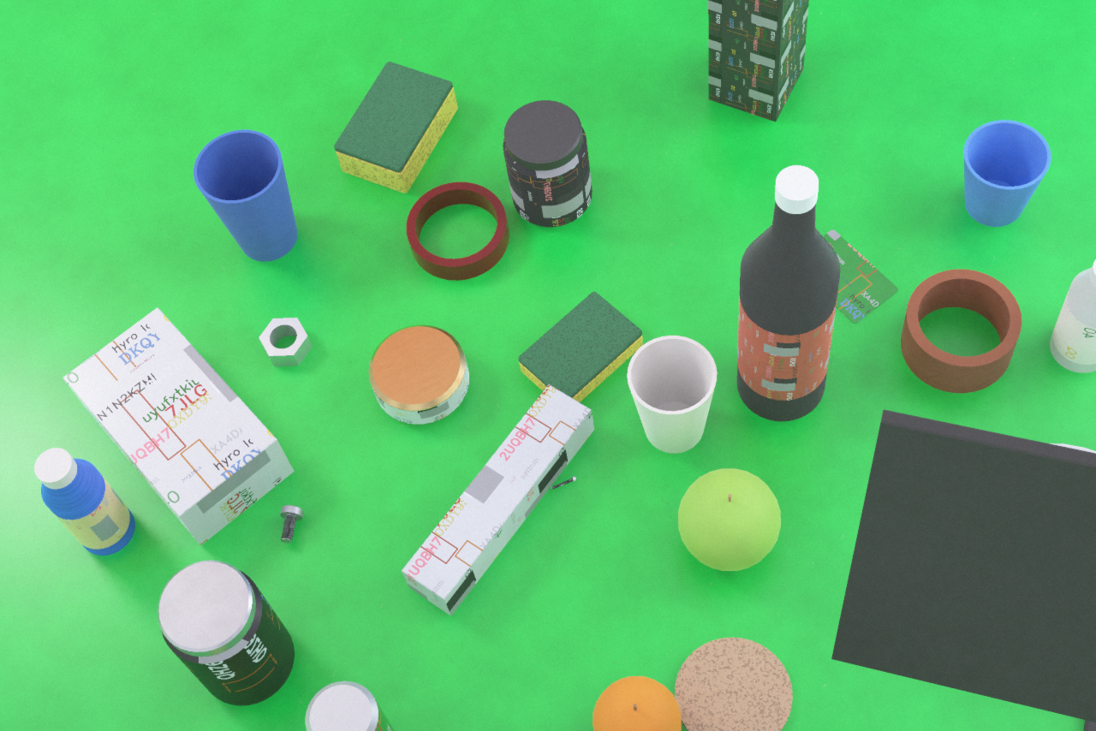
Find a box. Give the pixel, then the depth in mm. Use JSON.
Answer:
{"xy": [498, 500], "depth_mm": 1323}

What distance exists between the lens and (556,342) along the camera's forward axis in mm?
1405

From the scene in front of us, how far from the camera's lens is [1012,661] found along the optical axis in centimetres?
104.5

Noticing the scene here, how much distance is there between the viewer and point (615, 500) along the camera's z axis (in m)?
1.356

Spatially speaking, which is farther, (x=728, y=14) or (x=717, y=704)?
(x=728, y=14)

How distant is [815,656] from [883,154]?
492mm

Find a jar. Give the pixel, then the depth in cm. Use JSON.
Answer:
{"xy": [225, 632], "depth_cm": 118.8}

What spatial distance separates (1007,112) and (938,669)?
24.71 inches

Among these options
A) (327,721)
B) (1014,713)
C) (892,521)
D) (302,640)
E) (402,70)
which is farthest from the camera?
(402,70)

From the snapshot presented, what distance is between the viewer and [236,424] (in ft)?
4.428

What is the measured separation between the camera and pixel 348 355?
1.447 m

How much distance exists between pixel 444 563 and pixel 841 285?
0.437m

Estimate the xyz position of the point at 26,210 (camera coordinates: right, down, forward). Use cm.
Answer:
(-50.5, -15.0, 155.7)

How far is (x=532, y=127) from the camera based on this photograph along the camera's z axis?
1420 millimetres

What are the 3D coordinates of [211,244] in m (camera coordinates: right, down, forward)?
(-0.318, -0.114, 1.518)

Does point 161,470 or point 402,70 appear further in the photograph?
point 402,70

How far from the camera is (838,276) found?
1.224 metres

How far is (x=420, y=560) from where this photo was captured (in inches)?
51.32

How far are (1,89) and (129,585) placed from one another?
57.7 cm
